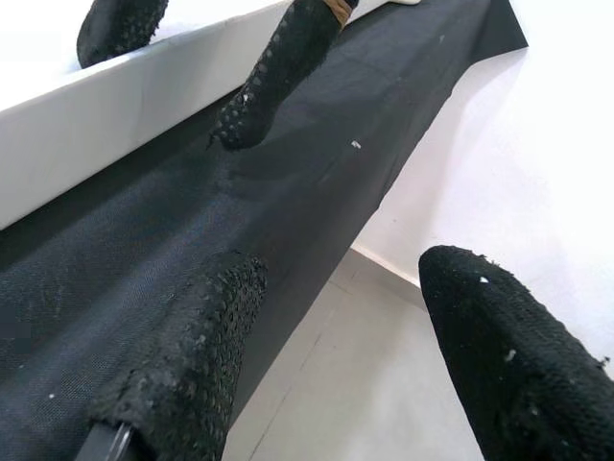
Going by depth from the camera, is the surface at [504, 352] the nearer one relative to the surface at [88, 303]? yes
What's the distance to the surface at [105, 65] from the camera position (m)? The camera sees the surface at [105, 65] at a depth of 0.126 m.
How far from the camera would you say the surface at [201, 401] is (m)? The photo places the surface at [201, 401] at a depth of 0.060 m.
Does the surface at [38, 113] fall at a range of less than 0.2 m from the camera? yes
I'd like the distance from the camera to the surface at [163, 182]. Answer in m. The surface at [163, 182] appears at a camera distance of 0.159 m.
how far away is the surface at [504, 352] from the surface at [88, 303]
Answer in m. The segment joining the surface at [88, 303] and the surface at [504, 352] has a length of 0.120 m.
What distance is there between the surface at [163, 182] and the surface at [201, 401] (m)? distance from the surface at [163, 182] to the surface at [201, 401] is roughly 0.117 m
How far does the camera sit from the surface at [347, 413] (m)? The distance between the lens and the surface at [347, 413] is 0.788 m.
